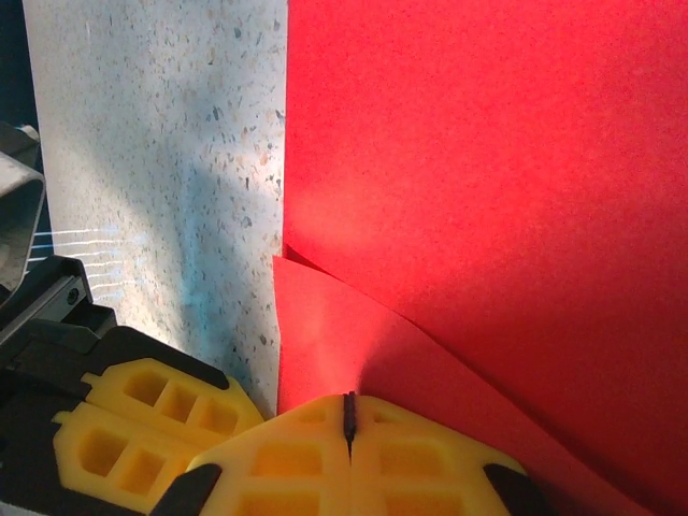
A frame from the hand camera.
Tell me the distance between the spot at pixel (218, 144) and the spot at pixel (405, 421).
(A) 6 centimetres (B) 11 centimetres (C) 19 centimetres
(B)
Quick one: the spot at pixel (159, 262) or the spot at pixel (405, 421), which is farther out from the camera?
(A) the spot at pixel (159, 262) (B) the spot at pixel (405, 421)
(A)
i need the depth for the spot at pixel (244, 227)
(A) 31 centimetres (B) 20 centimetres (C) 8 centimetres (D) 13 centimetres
(D)
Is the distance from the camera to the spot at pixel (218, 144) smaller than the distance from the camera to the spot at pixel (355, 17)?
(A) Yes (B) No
(B)
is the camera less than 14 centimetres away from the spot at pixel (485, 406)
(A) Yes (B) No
(A)
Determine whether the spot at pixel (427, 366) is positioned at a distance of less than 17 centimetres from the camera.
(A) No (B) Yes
(B)
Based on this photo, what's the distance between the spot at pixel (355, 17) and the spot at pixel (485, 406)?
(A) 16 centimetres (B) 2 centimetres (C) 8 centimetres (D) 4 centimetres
(C)
